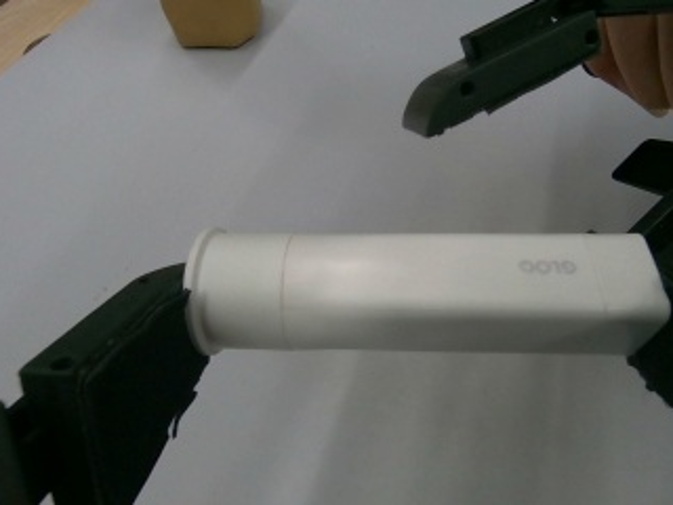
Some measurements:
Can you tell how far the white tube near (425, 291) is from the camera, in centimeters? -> 7.5 cm or so.
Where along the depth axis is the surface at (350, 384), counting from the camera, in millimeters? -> The surface at (350, 384) sits about 213 mm away.
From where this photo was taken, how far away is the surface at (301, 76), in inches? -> The camera is 12.9 in from the surface at (301, 76).
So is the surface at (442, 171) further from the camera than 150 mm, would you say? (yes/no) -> Yes.
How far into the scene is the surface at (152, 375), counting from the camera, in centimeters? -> It's 7.1 cm away.
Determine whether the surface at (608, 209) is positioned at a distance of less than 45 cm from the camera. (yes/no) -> Yes.
